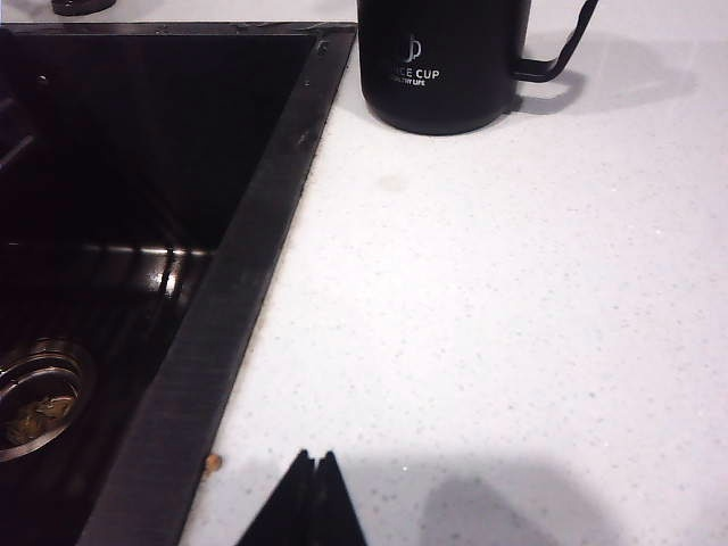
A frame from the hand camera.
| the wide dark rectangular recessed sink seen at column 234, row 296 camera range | 18.6 centimeters |
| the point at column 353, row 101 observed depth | 29.8 centimeters |
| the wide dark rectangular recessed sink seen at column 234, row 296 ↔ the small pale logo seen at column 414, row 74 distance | 13.6 centimeters |
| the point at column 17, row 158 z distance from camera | 40.7 centimeters |
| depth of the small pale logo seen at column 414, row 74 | 24.4 centimeters |
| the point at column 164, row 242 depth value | 49.5 centimeters |
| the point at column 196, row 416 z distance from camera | 15.1 centimeters |
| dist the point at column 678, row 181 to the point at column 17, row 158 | 45.2 centimeters |
